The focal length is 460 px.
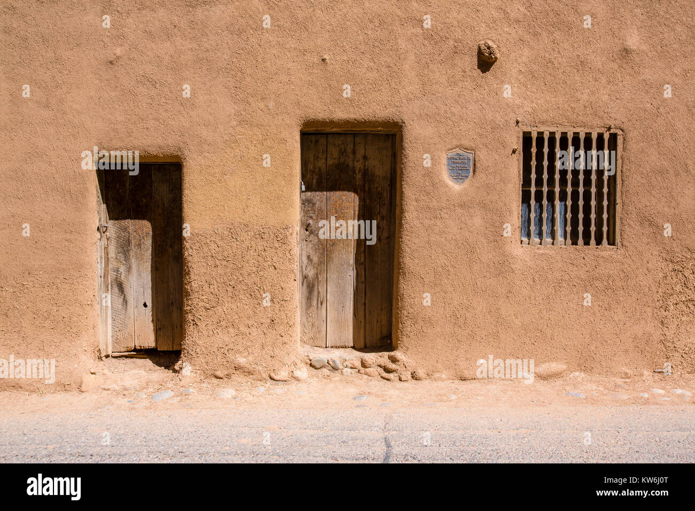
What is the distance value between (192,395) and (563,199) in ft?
13.5

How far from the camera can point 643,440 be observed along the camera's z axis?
10.5ft

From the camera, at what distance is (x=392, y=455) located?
2.96 meters

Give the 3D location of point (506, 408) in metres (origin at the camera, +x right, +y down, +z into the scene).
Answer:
(1.34, 1.29, 3.91)

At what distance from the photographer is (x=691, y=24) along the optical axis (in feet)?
15.1

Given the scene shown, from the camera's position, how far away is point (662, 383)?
4531 mm

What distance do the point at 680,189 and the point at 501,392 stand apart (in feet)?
8.87

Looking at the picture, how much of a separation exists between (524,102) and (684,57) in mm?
1681

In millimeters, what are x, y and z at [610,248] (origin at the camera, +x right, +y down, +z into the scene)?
(2603, -72, 4602)

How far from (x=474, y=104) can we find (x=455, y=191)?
33.8 inches

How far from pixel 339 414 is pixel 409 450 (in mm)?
846

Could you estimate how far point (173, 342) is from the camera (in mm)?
4762

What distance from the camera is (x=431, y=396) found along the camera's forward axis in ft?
13.8

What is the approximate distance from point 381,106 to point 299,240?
154 cm

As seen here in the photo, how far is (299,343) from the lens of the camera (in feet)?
15.0

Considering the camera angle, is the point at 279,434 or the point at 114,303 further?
the point at 114,303

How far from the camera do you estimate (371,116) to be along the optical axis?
446 centimetres

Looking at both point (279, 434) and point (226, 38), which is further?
point (226, 38)

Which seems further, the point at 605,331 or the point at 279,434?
the point at 605,331

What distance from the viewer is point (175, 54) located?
440 centimetres

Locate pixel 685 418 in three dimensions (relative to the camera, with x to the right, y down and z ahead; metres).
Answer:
(2.66, 1.29, 3.66)
